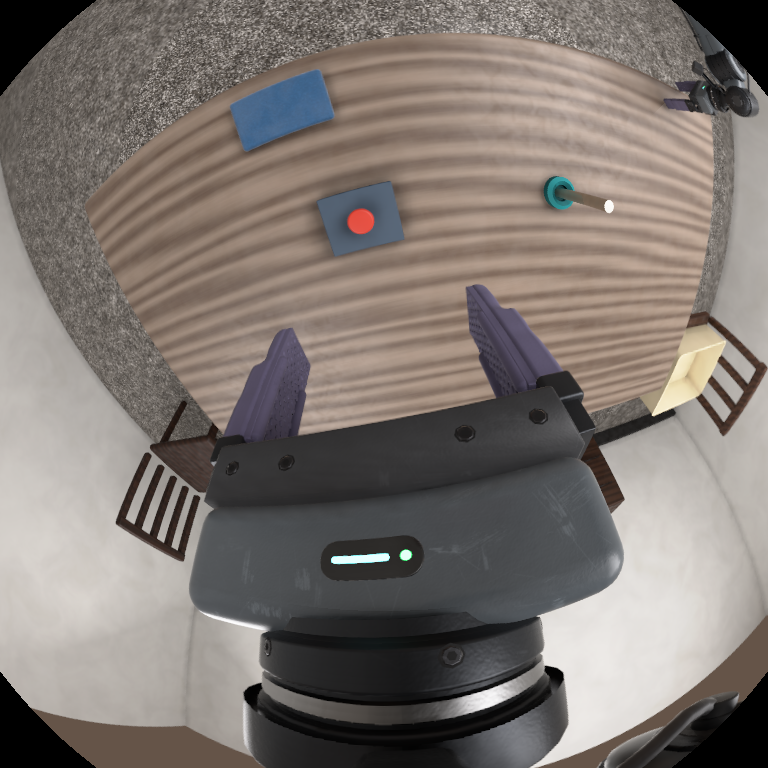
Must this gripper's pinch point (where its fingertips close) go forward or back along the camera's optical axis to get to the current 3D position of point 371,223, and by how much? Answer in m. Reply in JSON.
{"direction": "forward", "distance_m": 0.268}

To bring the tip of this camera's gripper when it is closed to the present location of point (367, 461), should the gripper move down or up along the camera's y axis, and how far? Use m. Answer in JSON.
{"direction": "down", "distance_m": 0.047}

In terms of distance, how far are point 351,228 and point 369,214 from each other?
38 millimetres

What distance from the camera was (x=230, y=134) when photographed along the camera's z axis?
0.327 meters

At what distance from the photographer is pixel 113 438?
1.619 m

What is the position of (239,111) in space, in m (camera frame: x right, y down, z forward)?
(-0.247, -0.466, 0.291)

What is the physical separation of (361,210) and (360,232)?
38 mm

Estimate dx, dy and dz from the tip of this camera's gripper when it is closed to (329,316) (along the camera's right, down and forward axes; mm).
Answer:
(-116, -114, 449)

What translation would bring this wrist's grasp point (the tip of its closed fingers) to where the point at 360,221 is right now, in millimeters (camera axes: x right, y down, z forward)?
(-37, -232, 265)

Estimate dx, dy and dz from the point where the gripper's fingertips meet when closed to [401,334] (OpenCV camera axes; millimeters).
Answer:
(40, -81, 487)

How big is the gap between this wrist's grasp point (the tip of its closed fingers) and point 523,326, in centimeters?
7.4

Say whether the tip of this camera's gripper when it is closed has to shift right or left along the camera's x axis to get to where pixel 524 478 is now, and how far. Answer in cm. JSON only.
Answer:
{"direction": "right", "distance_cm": 2.8}

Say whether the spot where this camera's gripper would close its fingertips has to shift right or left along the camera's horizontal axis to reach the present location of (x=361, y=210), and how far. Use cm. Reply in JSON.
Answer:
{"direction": "left", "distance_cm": 3.5}

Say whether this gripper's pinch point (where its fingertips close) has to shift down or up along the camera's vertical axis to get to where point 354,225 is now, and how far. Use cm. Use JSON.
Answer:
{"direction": "up", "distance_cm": 22.7}

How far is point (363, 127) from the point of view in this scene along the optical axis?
0.352 meters

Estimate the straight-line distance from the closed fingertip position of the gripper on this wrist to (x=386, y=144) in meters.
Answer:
0.441

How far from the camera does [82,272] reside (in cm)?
100.6

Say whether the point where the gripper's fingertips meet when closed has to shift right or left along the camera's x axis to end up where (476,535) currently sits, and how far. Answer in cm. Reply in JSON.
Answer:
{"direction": "right", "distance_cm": 1.7}

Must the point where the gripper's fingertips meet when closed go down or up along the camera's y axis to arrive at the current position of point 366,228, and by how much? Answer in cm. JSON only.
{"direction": "up", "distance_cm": 22.3}

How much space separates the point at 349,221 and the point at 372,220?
3.7 cm
